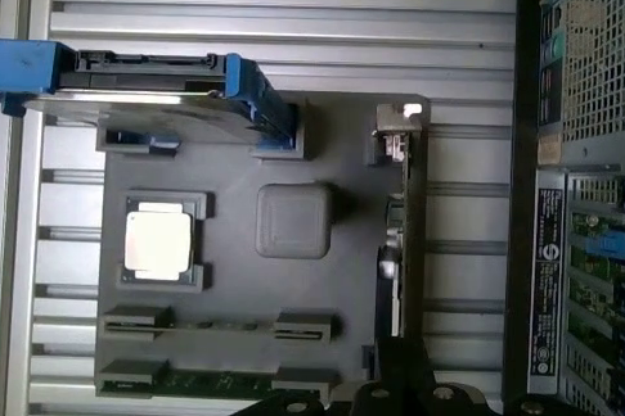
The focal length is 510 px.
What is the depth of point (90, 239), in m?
0.348
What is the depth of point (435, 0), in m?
0.353
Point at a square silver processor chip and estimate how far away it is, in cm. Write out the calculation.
Pixel: (157, 235)
Edge pixels: (158, 203), (158, 279)
Span in the image = 279 - 203 = 76 px
True span ≈ 4.9 cm
Distance = focal length × true span / span in the image = 510 × 4.9 / 76 = 32.9 cm
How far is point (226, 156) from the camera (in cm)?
34.3
